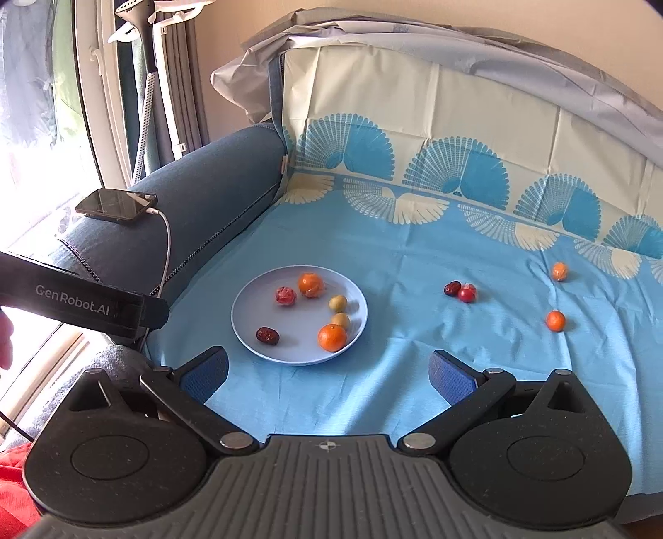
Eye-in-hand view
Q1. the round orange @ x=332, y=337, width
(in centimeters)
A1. 3.9

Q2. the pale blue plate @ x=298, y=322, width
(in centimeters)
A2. 20.1

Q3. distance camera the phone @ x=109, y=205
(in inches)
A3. 16.4

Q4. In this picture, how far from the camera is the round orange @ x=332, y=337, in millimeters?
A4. 408

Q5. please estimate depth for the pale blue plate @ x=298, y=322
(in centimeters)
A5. 45.9

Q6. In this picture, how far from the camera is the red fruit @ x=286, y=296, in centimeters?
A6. 47.1

